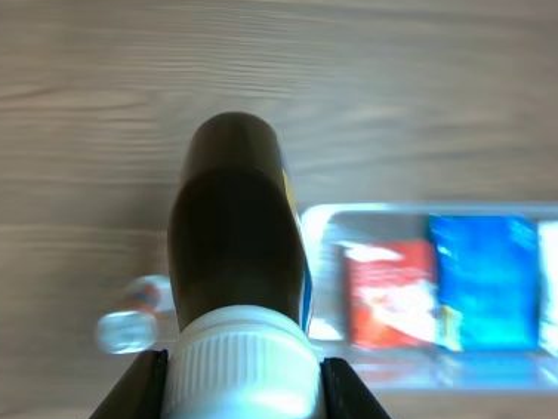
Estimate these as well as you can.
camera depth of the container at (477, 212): 46.2 cm
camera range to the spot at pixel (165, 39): 42.3 cm
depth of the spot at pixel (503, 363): 46.4 cm
